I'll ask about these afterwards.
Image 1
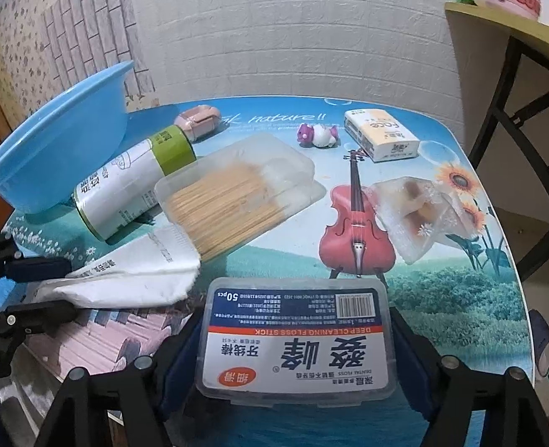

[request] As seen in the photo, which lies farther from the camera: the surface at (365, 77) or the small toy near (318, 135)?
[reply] the surface at (365, 77)
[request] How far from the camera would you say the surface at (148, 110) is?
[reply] 34.3 centimeters
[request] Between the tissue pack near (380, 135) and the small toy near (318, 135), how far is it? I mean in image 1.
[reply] 5.4 centimeters
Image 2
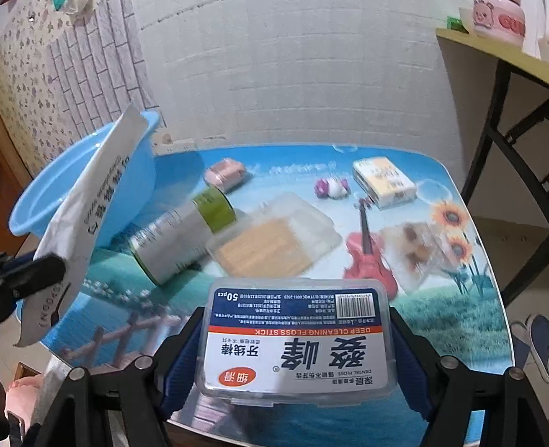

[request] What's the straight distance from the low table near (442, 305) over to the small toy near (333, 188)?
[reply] 15.5 centimeters
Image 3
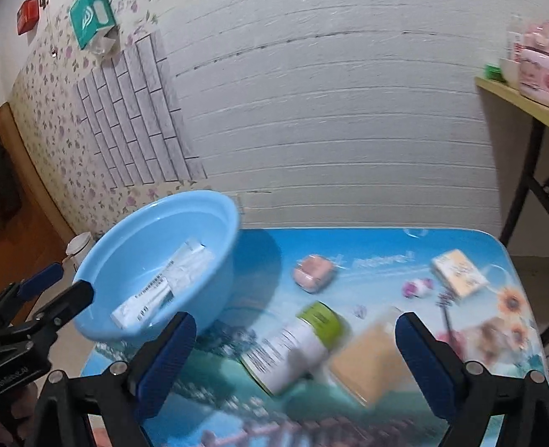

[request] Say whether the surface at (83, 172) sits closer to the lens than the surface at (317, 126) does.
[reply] nope
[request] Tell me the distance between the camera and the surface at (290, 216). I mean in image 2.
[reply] 25.4 centimeters
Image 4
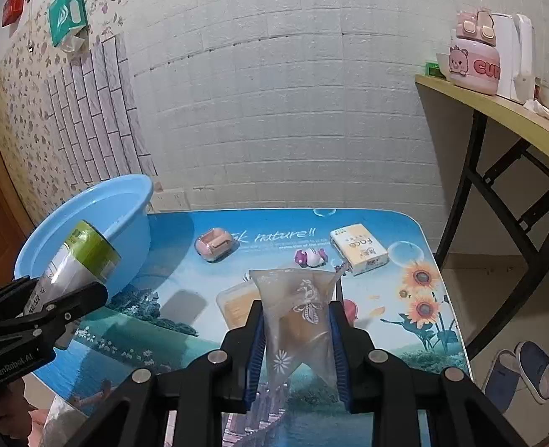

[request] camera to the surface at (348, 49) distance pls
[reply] 55.4 centimeters
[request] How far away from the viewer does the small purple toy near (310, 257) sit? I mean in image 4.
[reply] 28.9 centimeters
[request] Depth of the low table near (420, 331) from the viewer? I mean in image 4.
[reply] 20.3 centimeters
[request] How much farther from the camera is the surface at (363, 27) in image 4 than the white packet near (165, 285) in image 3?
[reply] 16.8 centimeters
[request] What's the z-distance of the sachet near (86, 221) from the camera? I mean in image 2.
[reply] 12.8 centimeters
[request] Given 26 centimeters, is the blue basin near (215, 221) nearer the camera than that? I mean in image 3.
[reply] nope
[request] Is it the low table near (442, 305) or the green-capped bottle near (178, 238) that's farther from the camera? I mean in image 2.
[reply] the green-capped bottle
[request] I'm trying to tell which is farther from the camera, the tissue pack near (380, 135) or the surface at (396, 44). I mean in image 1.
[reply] the surface at (396, 44)
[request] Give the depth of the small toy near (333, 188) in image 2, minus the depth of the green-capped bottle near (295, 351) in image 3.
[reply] 6.0 centimeters
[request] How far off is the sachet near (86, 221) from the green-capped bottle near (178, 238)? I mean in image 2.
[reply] 8.3 centimeters
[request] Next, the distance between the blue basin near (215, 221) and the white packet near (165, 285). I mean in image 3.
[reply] 11.6 centimeters
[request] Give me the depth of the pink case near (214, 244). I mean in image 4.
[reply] 31.3 centimeters
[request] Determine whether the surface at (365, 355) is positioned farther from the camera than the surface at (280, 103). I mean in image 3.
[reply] nope
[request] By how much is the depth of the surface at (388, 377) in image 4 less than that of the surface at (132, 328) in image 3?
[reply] 12.7 centimeters
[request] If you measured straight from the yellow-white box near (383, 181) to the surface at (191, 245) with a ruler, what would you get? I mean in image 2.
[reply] 19.4 centimeters
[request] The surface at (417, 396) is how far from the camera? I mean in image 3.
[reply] 16.5 centimeters
